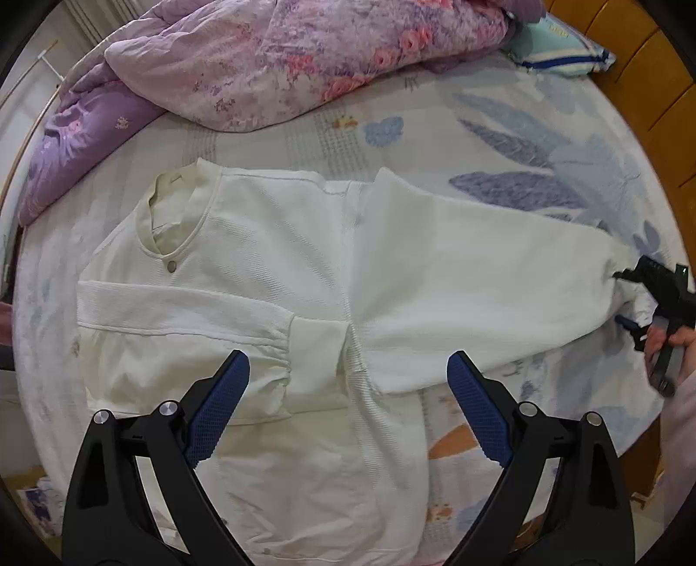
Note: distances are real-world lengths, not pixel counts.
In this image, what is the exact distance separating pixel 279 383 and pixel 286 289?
102 mm

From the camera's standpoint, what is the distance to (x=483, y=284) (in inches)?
11.11

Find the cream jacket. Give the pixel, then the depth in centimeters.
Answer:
(305, 283), 28.7 centimeters

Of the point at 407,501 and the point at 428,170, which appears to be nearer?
the point at 407,501

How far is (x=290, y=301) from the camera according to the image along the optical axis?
0.929ft

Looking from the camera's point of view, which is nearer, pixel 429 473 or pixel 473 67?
pixel 429 473

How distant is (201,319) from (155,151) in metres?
0.37

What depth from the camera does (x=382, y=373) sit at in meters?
0.25

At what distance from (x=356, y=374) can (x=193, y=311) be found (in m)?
0.21

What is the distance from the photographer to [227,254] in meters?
0.30

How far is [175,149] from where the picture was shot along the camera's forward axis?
366 mm

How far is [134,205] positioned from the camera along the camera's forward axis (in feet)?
1.14

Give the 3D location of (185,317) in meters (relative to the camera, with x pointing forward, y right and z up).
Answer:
(0.286, -0.201, -0.044)

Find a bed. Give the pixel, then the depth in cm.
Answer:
(500,113), 34.6 cm

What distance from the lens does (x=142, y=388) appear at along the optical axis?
10.32 inches

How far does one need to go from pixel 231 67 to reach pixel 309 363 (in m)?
0.47

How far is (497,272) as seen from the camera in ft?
0.93

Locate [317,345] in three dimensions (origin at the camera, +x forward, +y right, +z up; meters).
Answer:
(0.265, -0.031, -0.064)

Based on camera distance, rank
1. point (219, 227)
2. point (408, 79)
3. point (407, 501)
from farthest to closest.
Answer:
point (408, 79)
point (219, 227)
point (407, 501)
